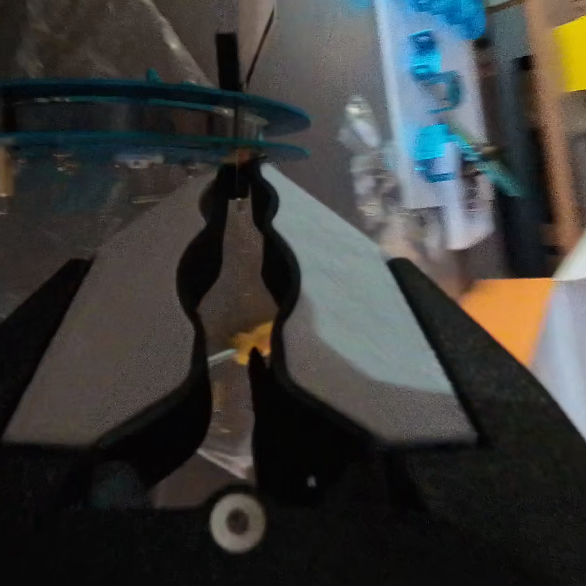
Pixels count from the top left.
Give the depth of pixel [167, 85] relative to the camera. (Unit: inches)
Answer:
roughly 4.1 inches
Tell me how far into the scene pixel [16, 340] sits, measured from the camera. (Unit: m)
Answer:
roughly 0.076 meters
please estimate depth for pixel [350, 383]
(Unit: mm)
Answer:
roughly 75 millimeters
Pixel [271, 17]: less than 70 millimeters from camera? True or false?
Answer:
false
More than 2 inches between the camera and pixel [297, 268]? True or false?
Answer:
true
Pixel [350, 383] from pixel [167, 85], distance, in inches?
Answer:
roughly 3.1 inches
